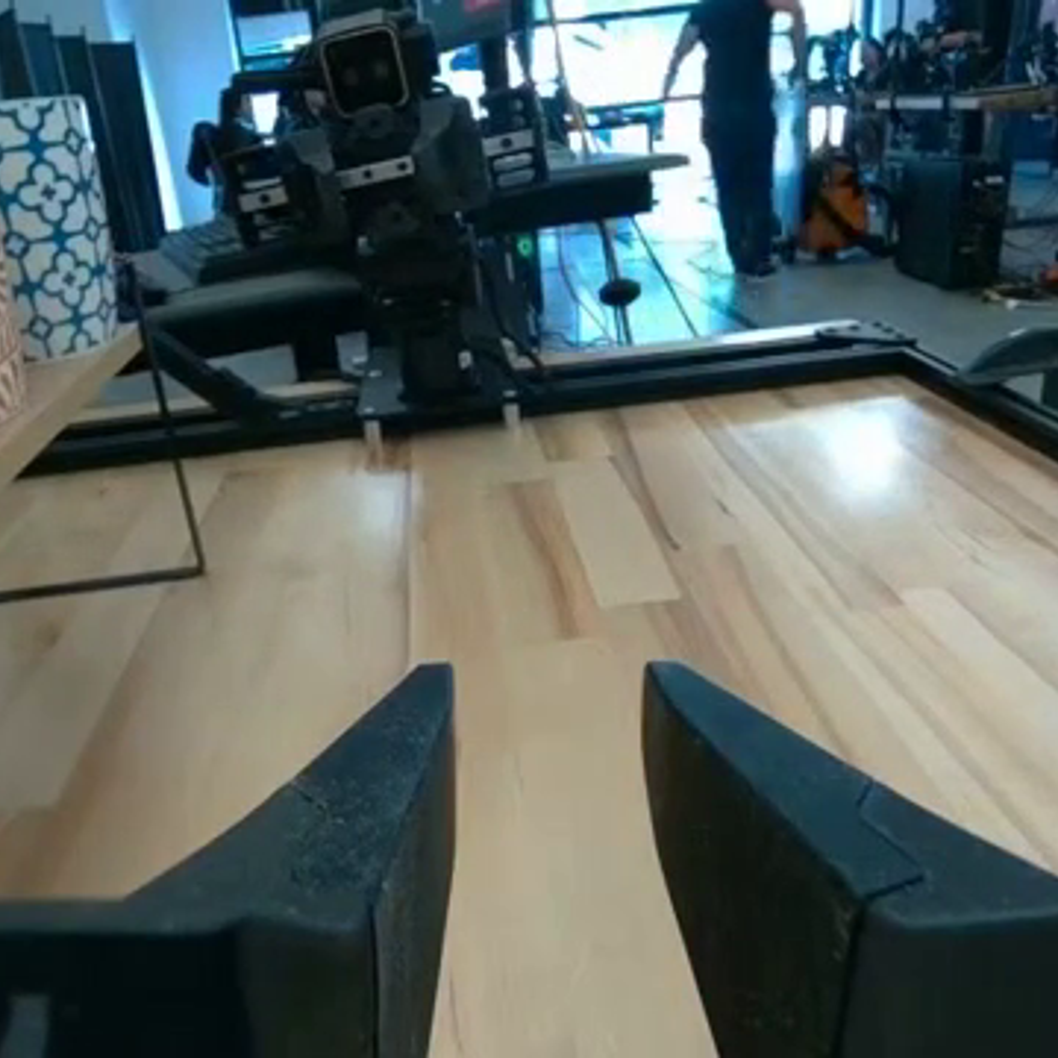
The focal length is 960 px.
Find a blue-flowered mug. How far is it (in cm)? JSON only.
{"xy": [36, 130], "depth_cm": 38.4}
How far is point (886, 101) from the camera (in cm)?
414.7
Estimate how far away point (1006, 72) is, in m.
3.88
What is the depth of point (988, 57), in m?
3.88
